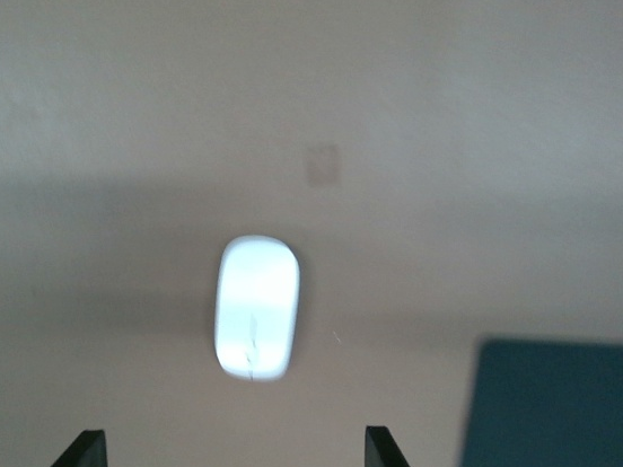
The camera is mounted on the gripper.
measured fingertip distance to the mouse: 0.18 m
